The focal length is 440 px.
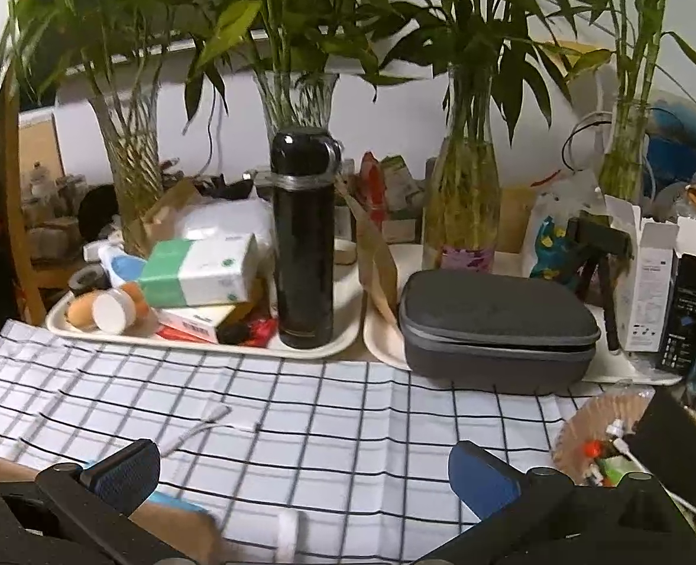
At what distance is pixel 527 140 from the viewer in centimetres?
96.7

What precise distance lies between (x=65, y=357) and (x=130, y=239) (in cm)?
23.2

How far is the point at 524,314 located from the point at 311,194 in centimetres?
24.2

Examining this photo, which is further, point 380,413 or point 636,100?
point 636,100

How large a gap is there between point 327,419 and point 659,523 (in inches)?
14.42

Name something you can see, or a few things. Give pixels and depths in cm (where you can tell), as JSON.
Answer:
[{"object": "woven basket", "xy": [590, 429], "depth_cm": 37.0}, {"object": "black sponge", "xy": [682, 449]}, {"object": "grey zip case", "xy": [495, 327], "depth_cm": 40.6}]

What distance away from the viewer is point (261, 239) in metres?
0.569

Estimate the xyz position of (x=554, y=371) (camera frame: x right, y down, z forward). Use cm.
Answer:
(20.6, 8.2, 40.0)

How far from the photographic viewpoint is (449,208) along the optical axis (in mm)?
577

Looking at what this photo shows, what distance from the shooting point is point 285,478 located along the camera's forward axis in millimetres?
346

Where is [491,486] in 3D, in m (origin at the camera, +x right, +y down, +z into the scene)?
(0.037, 0.050, 0.100)

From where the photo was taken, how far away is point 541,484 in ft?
0.257

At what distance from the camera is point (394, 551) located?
284mm

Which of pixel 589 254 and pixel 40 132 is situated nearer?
pixel 589 254

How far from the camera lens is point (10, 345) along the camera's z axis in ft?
1.590

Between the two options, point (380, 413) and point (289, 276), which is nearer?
point (380, 413)

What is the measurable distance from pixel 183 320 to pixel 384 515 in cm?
32.9

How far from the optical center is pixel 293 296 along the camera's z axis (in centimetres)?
47.8
